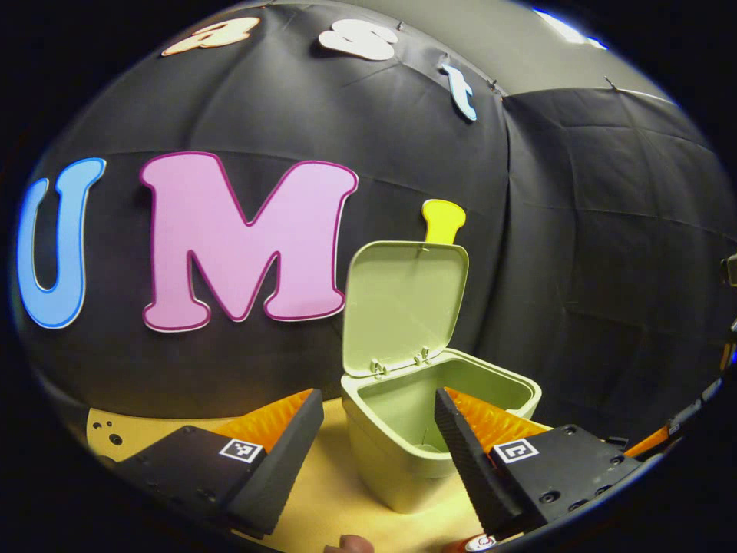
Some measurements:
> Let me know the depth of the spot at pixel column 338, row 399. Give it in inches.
~21.1in.
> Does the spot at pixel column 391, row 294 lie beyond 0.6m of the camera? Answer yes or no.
No.
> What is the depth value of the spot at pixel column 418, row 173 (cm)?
~48.1cm.
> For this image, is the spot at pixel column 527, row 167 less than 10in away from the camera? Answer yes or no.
No.
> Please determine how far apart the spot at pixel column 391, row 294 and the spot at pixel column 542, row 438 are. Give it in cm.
~24.1cm.
